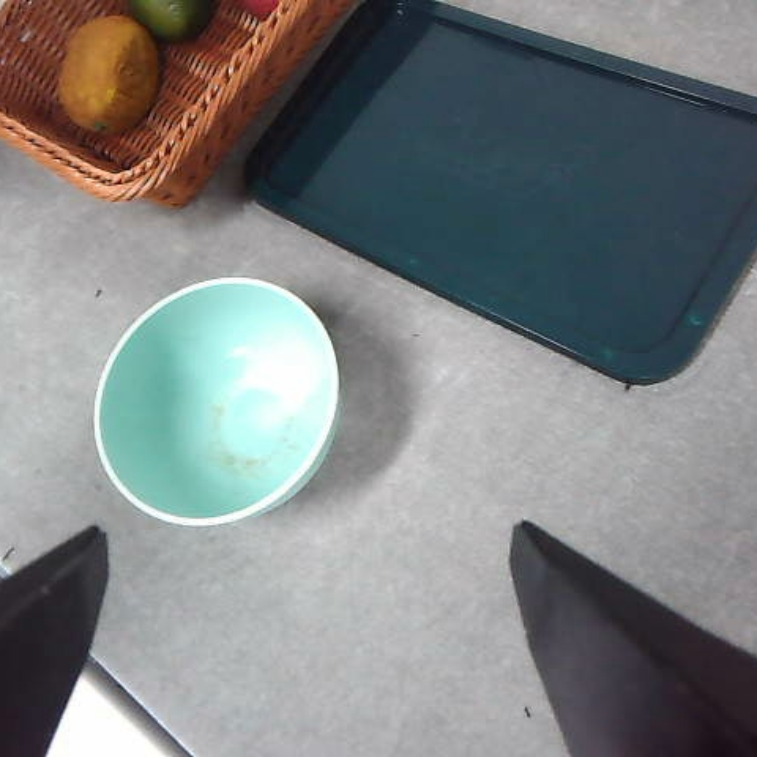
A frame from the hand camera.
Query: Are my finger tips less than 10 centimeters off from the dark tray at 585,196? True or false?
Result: false
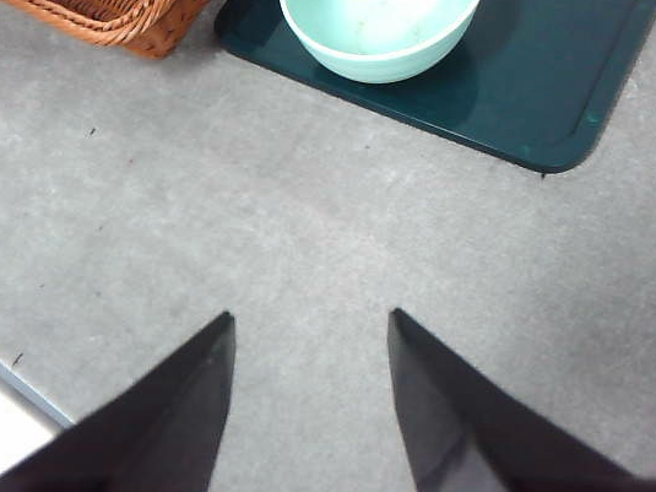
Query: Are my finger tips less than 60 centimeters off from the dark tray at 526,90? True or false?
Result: true
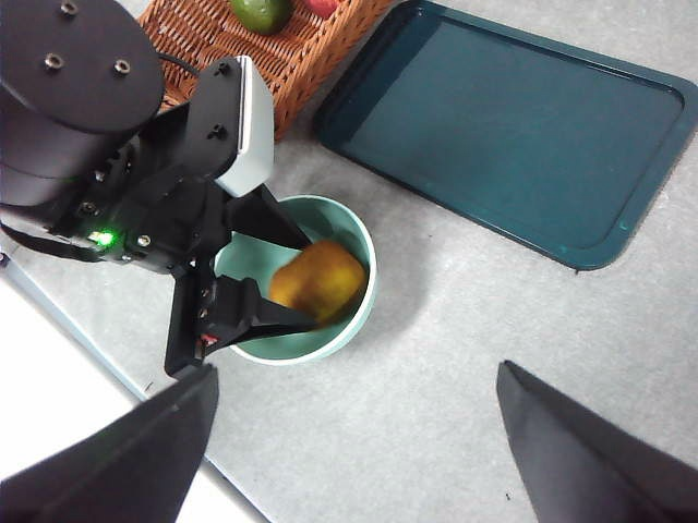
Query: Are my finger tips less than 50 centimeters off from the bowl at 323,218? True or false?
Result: true
